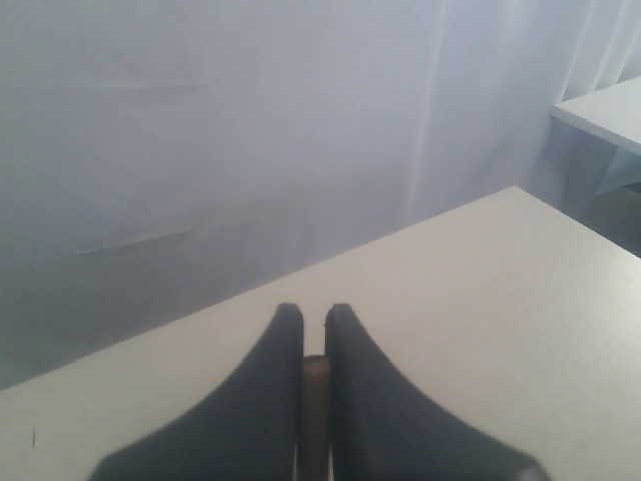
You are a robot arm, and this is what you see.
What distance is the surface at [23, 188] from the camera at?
Around 0.696 m.

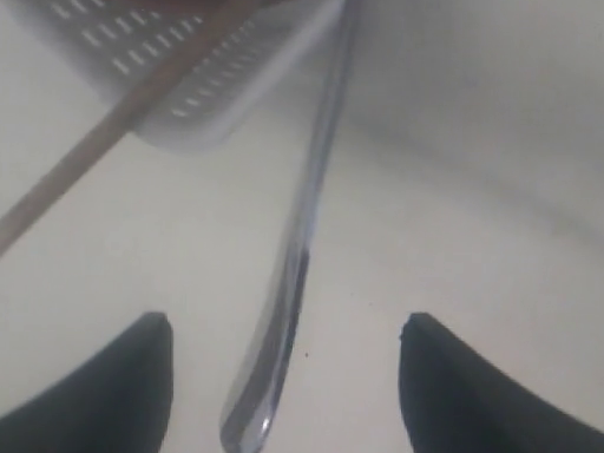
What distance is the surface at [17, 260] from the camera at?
Around 0.315 m.

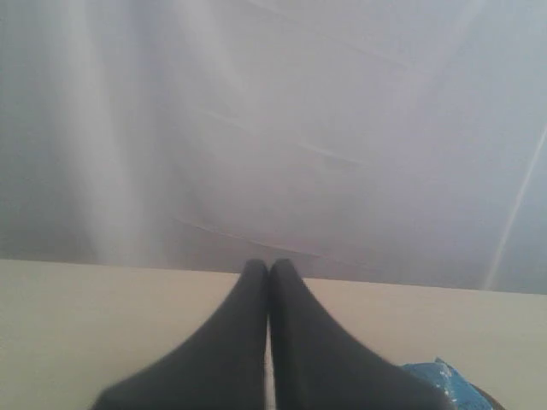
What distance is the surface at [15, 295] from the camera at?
Around 0.586 m.

